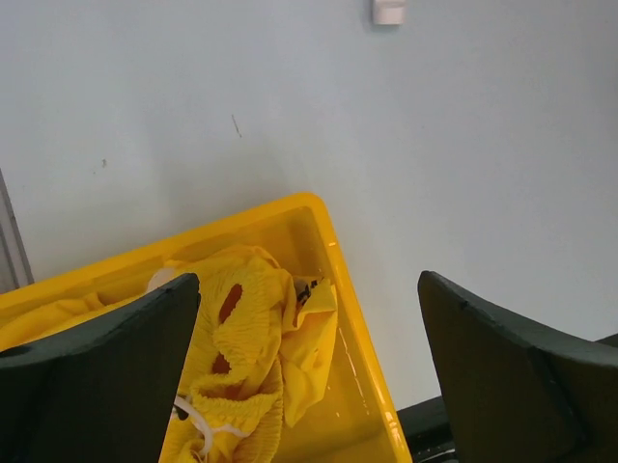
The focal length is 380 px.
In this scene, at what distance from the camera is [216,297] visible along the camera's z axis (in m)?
0.291

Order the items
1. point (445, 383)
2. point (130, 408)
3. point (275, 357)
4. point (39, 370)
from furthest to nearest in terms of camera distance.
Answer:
point (275, 357) → point (445, 383) → point (130, 408) → point (39, 370)

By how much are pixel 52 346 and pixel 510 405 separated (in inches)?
3.79

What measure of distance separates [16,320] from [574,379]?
0.451 m

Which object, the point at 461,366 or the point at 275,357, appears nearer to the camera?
the point at 461,366

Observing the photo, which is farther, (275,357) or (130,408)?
(275,357)

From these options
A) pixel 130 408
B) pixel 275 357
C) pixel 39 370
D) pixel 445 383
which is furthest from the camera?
pixel 275 357

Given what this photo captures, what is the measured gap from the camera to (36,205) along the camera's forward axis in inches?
15.02

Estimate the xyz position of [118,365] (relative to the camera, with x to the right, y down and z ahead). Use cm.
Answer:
(-4.5, 3.1, 8.8)

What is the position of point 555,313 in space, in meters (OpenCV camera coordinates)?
(0.234, 0.077, 0.359)

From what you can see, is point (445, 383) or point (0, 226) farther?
point (0, 226)

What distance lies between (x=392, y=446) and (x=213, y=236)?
0.223 m

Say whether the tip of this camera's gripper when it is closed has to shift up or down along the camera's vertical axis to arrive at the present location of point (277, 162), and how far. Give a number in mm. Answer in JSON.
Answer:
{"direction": "up", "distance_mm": 88}

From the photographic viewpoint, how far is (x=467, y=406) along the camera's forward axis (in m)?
0.102

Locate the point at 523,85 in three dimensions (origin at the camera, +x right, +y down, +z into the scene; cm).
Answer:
(20.9, -14.7, 36.8)

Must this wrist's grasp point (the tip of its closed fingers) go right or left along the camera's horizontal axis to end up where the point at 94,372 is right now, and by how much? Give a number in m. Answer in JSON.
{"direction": "left", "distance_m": 0.044}

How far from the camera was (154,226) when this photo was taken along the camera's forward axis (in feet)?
1.222

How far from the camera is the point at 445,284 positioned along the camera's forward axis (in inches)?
4.83

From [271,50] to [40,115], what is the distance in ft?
0.815

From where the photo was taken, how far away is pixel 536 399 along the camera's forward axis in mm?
70

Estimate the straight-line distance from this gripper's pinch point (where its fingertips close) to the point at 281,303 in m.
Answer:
0.158

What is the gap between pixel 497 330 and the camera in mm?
86

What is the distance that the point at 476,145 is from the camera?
0.367 m

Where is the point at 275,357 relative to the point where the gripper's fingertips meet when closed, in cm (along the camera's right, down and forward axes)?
(-2.7, 8.0, 15.0)

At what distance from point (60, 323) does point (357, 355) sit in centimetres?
28.5

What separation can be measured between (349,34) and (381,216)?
0.186 meters

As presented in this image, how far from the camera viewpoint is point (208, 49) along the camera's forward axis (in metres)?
0.379
